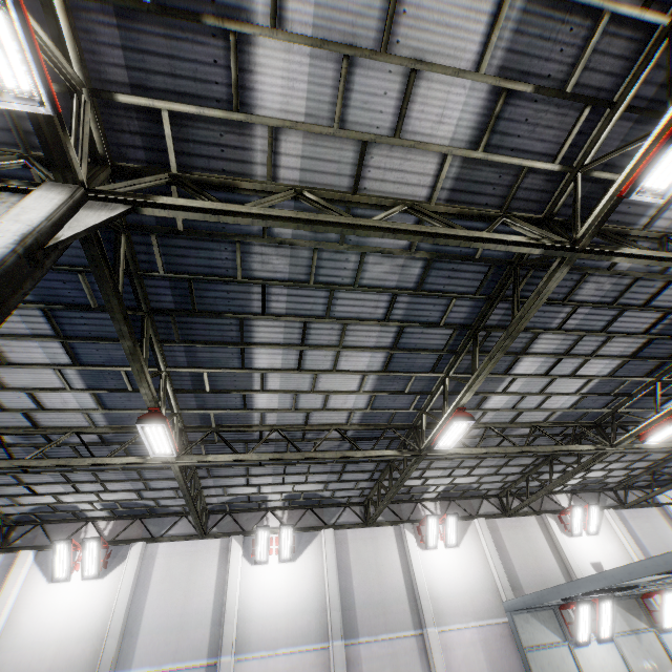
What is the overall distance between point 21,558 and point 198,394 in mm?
11713

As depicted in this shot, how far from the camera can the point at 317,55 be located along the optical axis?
4.41 meters

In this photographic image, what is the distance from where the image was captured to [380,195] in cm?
584

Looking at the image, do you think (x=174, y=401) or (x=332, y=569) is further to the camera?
(x=332, y=569)

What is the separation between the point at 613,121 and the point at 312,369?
754 cm

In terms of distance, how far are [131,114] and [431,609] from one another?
61.3 feet

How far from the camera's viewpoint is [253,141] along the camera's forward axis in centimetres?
504

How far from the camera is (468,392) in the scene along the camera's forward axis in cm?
850

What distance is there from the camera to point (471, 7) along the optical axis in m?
4.25

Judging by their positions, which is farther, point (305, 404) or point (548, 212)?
point (305, 404)

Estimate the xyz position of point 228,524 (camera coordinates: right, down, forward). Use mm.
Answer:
(-4920, 8616, 15359)

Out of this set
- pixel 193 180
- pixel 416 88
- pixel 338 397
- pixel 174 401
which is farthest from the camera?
pixel 338 397

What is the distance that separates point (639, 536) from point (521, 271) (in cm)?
2042

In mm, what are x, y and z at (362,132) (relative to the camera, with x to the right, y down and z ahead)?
(404, -3064, 5066)

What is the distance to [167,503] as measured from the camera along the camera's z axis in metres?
14.5

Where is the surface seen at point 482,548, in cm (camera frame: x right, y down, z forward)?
(714, 1036, 1638)

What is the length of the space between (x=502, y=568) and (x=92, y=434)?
1788cm

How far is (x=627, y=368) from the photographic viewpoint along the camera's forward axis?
10.7 m

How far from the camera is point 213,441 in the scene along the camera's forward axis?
36.4 feet

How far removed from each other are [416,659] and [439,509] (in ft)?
19.8

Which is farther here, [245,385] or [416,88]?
[245,385]

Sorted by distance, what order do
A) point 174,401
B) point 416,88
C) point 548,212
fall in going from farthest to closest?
1. point 174,401
2. point 548,212
3. point 416,88

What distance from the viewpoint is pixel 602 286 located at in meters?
7.98
